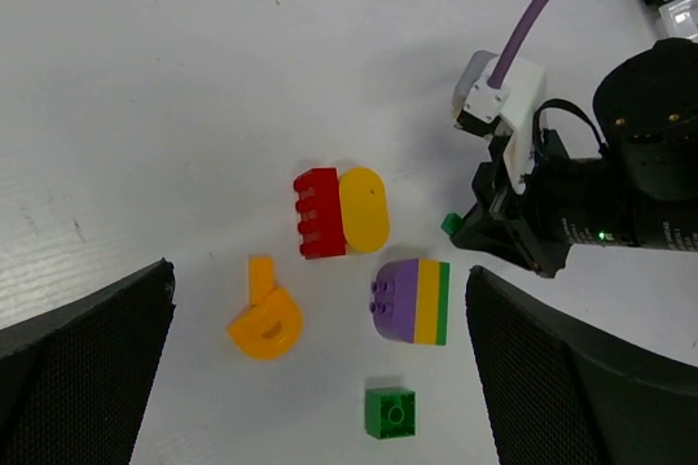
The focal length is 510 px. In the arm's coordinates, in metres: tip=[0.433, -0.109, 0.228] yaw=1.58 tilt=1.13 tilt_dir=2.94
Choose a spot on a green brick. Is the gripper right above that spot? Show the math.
Green brick: at (389, 407)
Spot straight below the gripper: (199, 297)
Gap right in the image ≈ 0.140 m
Gap up in the image ≈ -0.077 m
Image right, in the arm's axes = (cos(yaw), sin(yaw)) = (cos(1.58), sin(1.58)) = (-0.009, 1.000)
Image up, in the arm's axes = (-sin(yaw), cos(yaw)) = (-1.000, -0.009)
Move = gap right × image right + gap up × image up = 0.140 × (-0.009, 1.000) + (-0.077) × (-1.000, -0.009) = (0.076, 0.141) m
New position = tip + move = (0.433, -0.109) + (0.076, 0.141) = (0.509, 0.032) m
Distance to move = √(0.076² + 0.141²) = 0.160 m
Lined up (within 0.02 m)? 0.160 ≥ 0.02, so no
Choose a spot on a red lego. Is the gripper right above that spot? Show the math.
Red lego: at (317, 184)
Spot straight below the gripper: (199, 297)
Gap right in the image ≈ 0.073 m
Gap up in the image ≈ 0.079 m
Image right, in the arm's axes = (cos(yaw), sin(yaw)) = (cos(1.58), sin(1.58)) = (-0.009, 1.000)
Image up, in the arm's axes = (-sin(yaw), cos(yaw)) = (-1.000, -0.009)
Move = gap right × image right + gap up × image up = 0.073 × (-0.009, 1.000) + 0.079 × (-1.000, -0.009) = (-0.080, 0.072) m
New position = tip + move = (0.433, -0.109) + (-0.080, 0.072) = (0.353, -0.037) m
Distance to move = √((-0.080)² + 0.072²) = 0.108 m
Lined up (within 0.02 m)? 0.108 ≥ 0.02, so no
